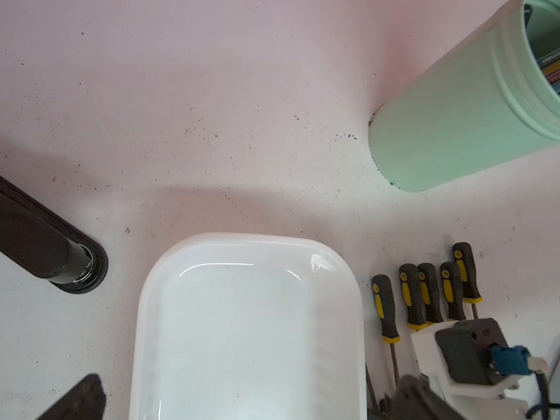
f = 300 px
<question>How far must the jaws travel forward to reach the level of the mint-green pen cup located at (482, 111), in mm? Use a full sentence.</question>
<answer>The axial distance from the jaws to the mint-green pen cup located at (482, 111) is 167 mm.</answer>
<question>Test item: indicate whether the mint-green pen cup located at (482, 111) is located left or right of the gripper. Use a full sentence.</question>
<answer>Horizontally, the mint-green pen cup located at (482, 111) is offset from the gripper to the right.</answer>
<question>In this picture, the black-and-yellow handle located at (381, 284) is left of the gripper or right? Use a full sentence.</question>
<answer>The lateral correction needed for the black-and-yellow handle located at (381, 284) is to the right.</answer>
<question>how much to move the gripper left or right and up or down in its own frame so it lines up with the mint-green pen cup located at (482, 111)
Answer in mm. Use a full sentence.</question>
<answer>In the tool frame, pointing the fingers straight at the mint-green pen cup located at (482, 111) calls for a shift of 172 mm to the right and 58 mm up.</answer>
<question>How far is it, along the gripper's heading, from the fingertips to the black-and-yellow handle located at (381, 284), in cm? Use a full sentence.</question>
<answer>The gripper's remaining advance to be level with the black-and-yellow handle located at (381, 284) is 17.8 cm.</answer>
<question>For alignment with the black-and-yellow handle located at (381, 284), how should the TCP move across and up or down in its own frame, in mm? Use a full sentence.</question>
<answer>To line the gripper up with the black-and-yellow handle located at (381, 284) in its own frame, it should move 133 mm to the right and 97 mm down.</answer>
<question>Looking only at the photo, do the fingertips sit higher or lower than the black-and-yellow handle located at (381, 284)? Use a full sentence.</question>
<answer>The fingertips are lower in the photo.</answer>
